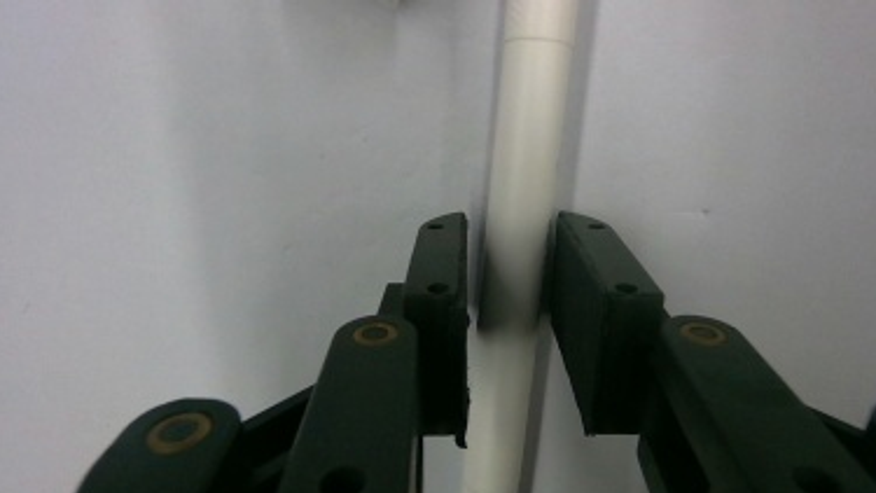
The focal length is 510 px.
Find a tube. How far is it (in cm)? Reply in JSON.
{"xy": [540, 24], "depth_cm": 8.8}
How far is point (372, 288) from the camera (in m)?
0.115
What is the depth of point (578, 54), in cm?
9.8
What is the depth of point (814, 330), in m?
0.104
